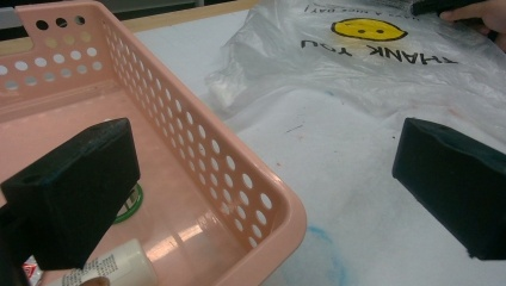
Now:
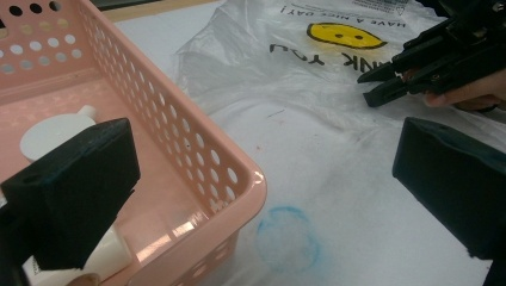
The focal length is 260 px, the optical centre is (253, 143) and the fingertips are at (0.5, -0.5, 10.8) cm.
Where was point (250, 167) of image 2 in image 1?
[286, 194]
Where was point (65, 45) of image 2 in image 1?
[86, 58]
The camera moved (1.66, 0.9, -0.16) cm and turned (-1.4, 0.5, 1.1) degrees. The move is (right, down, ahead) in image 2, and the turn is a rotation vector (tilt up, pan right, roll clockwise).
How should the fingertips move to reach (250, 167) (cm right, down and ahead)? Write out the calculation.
Match in image 1: (286, 194)
Lens distortion: small
Without the rotation = (286, 194) rotated by (1.4, -0.5, -1.1) degrees = (284, 187)
Shift in x = 284 - 250 = 34 px
Pixels from centre = 284 - 253 = 31 px
Depth = (focal length · move right - pixels from centre · move ahead) / shift = (260 · 1.66 - 31 · (-0.16)) / 34 = (431.6 - (-4.96)) / 34 = 436.56 / 34 = 12.8 cm
Right of the camera = (x - centre x) · depth / focal length = (250 - 253) · 12.8 / 260 = -0.1 cm
Down from the camera = (y - centre y) · depth / focal length = (167 - 143) · 12.8 / 260 = 1.2 cm
Offset = (right, down, depth) - fingertips = (-0.1, 1.2, 12.8) - (0.5, -0.5, 10.8) = (-0.6, 1.7, 2.0) cm
Is that point where the fingertips would close? no
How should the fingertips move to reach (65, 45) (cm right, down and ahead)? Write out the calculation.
Match in image 1: (86, 58)
Lens distortion: small
Without the rotation = (86, 58) rotated by (1.4, -0.5, -1.1) degrees = (80, 54)
Shift in x = 80 - 65 = 15 px
Pixels from centre = 80 - 253 = -173 px
Depth = (focal length · move right - pixels from centre · move ahead) / shift = (260 · 1.66 - (-173) · (-0.16)) / 15 = (431.6 - 27.68) / 15 = 403.92 / 15 = 26.9 cm
Right of the camera ≈ -19.7 cm
Down from the camera ≈ -10.2 cm
Offset = (right, down, depth) - fingertips = (-19.7, -10.2, 26.9) - (0.5, -0.5, 10.8) = (-20.2, -9.7, 16.1) cm
Is that point where the fingertips would close? no
